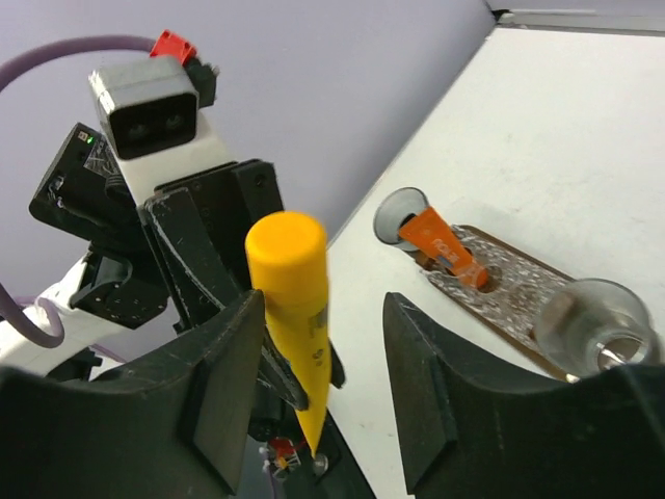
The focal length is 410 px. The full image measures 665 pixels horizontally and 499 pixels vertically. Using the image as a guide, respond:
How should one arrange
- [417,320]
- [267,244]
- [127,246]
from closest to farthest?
[417,320]
[267,244]
[127,246]

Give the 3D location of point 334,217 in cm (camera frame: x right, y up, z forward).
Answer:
(0.8, 6.4, 87.3)

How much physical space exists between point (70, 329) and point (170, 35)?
27.0 centimetres

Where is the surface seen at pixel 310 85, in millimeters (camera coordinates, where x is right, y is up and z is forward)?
(-36, 286, 720)

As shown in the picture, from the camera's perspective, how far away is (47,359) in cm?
38.4

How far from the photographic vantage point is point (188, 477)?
0.236 ft

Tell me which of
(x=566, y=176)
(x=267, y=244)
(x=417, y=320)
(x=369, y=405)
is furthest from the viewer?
(x=369, y=405)

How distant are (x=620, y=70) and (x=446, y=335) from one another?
63.3cm

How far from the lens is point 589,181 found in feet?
1.683

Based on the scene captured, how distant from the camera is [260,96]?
0.691 m

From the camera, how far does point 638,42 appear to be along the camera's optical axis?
54.6cm

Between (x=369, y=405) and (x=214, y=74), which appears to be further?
(x=369, y=405)

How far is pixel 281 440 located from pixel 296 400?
1.707 ft

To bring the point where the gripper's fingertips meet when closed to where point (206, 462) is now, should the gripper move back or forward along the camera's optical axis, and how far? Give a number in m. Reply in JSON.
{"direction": "back", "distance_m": 0.071}

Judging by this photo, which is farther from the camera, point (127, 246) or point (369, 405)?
point (369, 405)

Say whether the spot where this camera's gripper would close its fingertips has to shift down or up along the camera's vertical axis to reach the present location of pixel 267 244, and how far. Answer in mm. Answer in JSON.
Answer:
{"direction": "up", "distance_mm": 20}

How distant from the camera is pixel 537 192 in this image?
21.92 inches

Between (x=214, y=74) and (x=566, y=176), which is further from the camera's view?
(x=566, y=176)

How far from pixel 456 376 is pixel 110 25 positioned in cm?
67.4

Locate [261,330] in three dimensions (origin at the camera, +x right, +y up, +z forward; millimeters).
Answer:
(-23, -28, 138)

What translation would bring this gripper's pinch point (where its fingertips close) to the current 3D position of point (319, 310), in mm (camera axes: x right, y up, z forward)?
(-1, -5, 6)

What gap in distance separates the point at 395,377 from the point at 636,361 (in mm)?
274

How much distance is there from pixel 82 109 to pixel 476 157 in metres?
0.604

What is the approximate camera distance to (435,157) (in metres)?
0.725

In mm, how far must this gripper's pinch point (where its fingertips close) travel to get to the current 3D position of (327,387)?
68

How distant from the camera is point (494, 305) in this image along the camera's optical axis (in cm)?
43.5

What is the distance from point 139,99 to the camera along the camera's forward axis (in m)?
0.178
